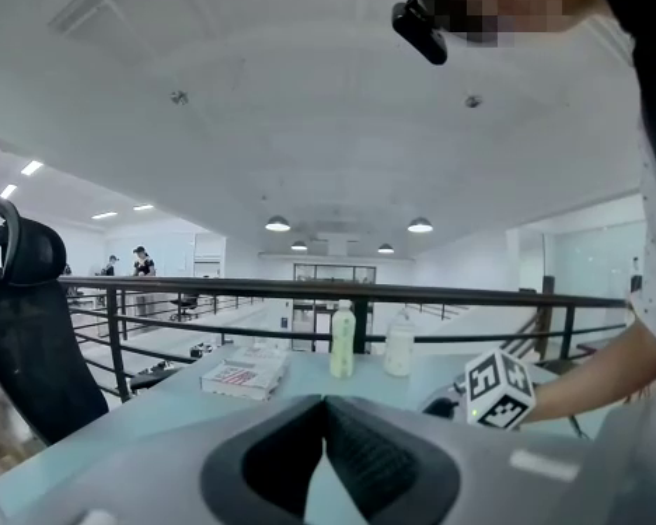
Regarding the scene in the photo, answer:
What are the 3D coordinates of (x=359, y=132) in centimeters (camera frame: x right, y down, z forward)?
(53.7, -221.7, 336.2)

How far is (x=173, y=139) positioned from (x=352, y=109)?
110.99 inches

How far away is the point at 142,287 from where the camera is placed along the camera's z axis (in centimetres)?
86.4

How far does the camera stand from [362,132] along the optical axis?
11.033 feet

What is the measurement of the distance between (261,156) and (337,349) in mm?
4300

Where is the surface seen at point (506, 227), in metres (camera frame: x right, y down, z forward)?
(3.812, -0.858, 3.829)

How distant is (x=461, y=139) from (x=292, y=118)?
280.8cm

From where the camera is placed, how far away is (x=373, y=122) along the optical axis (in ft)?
10.281

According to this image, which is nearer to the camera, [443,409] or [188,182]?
[443,409]

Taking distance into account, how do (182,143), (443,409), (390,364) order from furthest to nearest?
(182,143), (390,364), (443,409)

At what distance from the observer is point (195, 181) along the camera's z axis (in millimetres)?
3601

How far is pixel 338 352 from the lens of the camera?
55.6cm

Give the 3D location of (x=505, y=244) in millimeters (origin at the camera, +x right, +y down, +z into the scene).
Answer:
(3720, -488, 3778)

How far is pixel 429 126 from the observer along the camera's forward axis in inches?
119.55

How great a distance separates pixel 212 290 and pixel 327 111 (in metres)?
3.278

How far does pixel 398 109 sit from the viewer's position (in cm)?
283.9

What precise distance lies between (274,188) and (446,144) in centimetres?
374.1

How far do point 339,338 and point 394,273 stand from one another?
26.334ft

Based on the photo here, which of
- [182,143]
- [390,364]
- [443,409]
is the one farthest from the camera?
[182,143]

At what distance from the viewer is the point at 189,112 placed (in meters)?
2.690

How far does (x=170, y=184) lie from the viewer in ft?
9.917
